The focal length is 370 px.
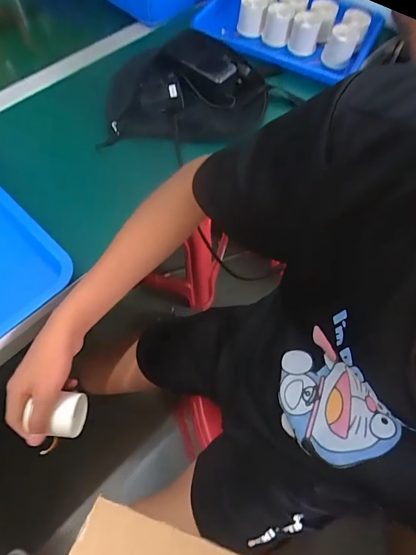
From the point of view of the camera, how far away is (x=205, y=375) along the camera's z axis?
0.619 m

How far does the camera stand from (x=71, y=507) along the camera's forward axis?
114.8cm

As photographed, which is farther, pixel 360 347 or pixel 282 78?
pixel 282 78

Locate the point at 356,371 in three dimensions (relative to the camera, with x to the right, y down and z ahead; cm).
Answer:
(14.1, 8.9, 35.5)

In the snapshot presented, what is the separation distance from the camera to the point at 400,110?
0.235 meters

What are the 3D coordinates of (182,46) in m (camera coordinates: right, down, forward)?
(-0.041, -0.376, 0.607)

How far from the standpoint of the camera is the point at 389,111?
239mm

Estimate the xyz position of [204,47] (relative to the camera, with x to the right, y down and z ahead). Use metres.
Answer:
(-0.005, -0.385, 0.627)

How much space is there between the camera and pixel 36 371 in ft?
1.430

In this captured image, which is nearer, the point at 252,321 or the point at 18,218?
the point at 18,218

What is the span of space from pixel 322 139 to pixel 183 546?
1.162 feet

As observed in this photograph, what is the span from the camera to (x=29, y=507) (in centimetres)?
109.1

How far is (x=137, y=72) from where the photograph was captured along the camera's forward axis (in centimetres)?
63.8

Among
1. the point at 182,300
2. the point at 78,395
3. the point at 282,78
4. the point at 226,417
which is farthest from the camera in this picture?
the point at 182,300

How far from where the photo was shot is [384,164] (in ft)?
0.804

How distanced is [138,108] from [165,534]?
571mm

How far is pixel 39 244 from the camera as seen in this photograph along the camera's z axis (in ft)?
1.647

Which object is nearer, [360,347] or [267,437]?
[360,347]

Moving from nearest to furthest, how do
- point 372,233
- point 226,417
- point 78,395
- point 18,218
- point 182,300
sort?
point 372,233, point 78,395, point 18,218, point 226,417, point 182,300

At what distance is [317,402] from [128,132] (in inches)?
19.89

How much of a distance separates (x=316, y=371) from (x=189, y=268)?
2.178 feet

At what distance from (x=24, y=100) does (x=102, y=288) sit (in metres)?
0.442

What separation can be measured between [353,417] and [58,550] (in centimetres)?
92.3
